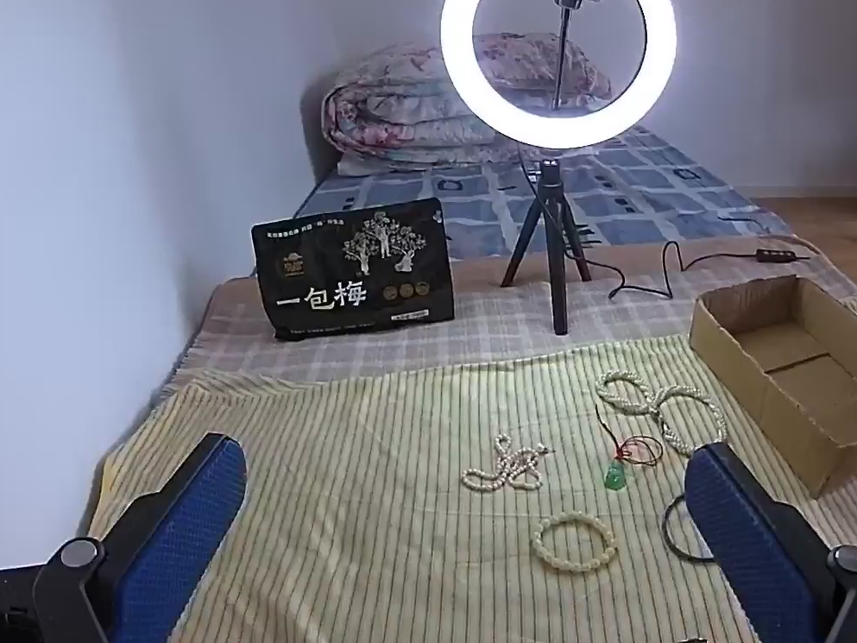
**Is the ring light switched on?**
Yes, the ring light is switched on.

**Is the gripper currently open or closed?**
The gripper is open, with its two blue-padded jaws spread wide apart.

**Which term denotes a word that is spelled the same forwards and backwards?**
Such a word is called a palindrome.

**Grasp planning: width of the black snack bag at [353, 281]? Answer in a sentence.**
The width of the black snack bag at [353, 281] is 5.7 in.

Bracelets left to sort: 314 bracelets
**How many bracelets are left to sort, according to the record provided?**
There are 314 bracelets left to sort.

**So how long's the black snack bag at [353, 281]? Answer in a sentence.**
Based on the photo, the length of the black snack bag at [353, 281] is estimated at 9.3 in.

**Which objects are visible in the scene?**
Ring light, tripod, black bag, cardboard box, quilt, beaded jewellery, green pendant, striped cloth

